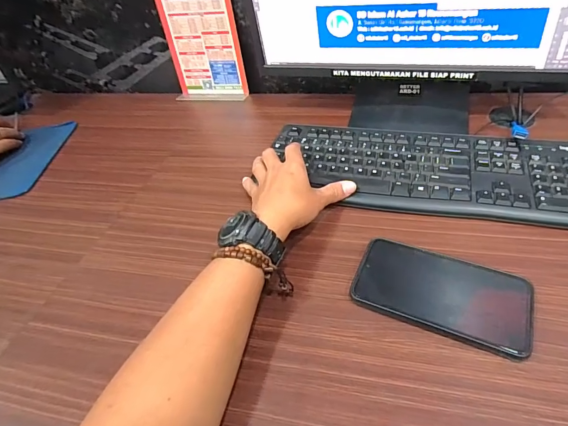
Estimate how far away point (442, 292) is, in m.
0.342
